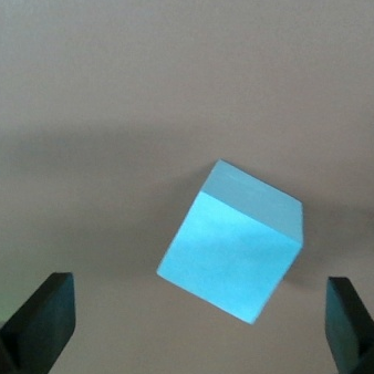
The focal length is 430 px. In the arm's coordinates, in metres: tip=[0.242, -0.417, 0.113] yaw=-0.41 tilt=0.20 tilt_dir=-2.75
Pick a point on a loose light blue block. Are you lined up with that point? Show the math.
Loose light blue block: pixel (231, 242)
Going straight down, the gripper lands at: (225, 224)
Error right in the image ≈ 0.003 m
Error up in the image ≈ -0.011 m
Image right, in the arm's axes = (cos(yaw), sin(yaw)) = (cos(-0.41), sin(-0.41)) = (0.917, -0.399)
Image up, in the arm's axes = (-sin(yaw), cos(yaw)) = (0.399, 0.917)
Move = error right × image right + error up × image up = 0.003 × (0.917, -0.399) + (-0.011) × (0.399, 0.917) = (-0.002, -0.011) m
New position = tip + move = (0.242, -0.417) + (-0.002, -0.011) = (0.240, -0.428) m
Distance to move = √((-0.002)² + (-0.011)²) = 0.011 m
Lined up (within 0.02 m)? 0.011 < 0.02, so yes
